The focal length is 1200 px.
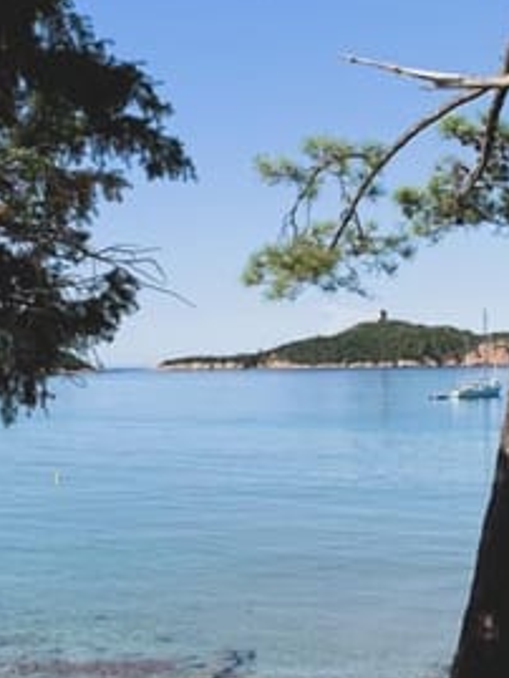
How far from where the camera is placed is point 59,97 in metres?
3.70

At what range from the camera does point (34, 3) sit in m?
3.67

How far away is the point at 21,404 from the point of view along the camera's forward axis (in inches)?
157

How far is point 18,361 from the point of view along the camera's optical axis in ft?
12.6

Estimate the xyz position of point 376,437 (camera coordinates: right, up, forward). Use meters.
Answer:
(6.93, -5.60, 67.75)

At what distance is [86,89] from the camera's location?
375 centimetres

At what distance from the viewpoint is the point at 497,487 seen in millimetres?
4296

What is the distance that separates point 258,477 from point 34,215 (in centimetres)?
3879

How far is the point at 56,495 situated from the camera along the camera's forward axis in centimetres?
3736

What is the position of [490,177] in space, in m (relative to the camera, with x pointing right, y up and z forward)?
(1.23, 0.84, 6.29)

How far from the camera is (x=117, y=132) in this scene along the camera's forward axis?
149 inches

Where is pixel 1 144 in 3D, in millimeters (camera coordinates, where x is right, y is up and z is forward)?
(-748, 571, 3545)

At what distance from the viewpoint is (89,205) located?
11.8 feet
